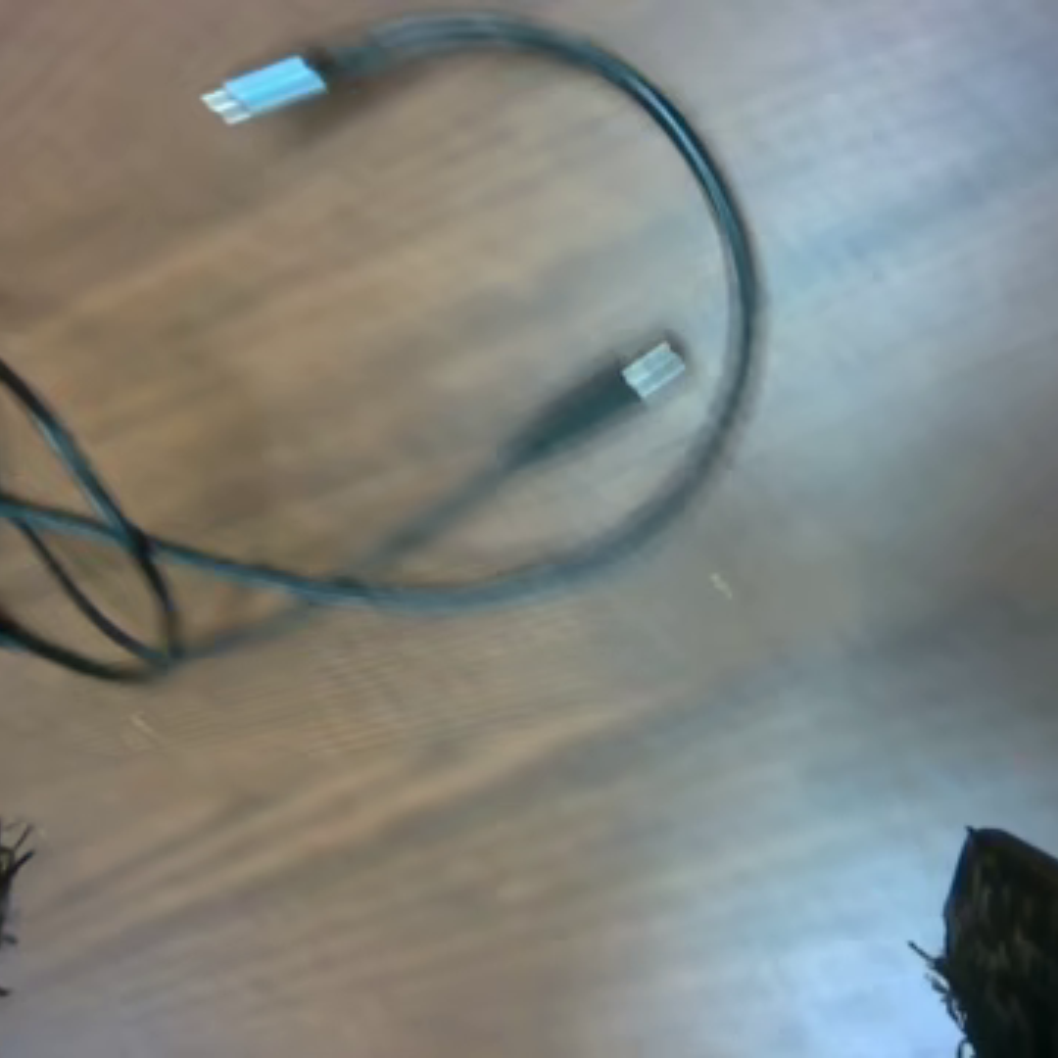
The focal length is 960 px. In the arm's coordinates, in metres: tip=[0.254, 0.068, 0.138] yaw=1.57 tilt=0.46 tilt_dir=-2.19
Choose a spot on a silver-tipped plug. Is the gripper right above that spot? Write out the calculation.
Silver-tipped plug: at (283, 83)
Where the gripper would land: (723, 576)
Error right in the image: about -0.120 m
Error up in the image: about 0.124 m
Image right, in the arm's axes = (cos(yaw), sin(yaw)) = (cos(1.57), sin(1.57)) = (0.001, 1.000)
Image up, in the arm's axes = (-sin(yaw), cos(yaw)) = (-1.000, 0.001)
Move = error right * image right + error up * image up = -0.120 * (0.001, 1.000) + 0.124 * (-1.000, 0.001) = (-0.124, -0.120) m
Target = tip + move = (0.254, 0.068) + (-0.124, -0.120) = (0.130, -0.052) m
Distance to move = sqrt((-0.124)^2 + (-0.120)^2) = 0.173 m
Lined up (within 0.02 m)? 0.173 >= 0.02, so no
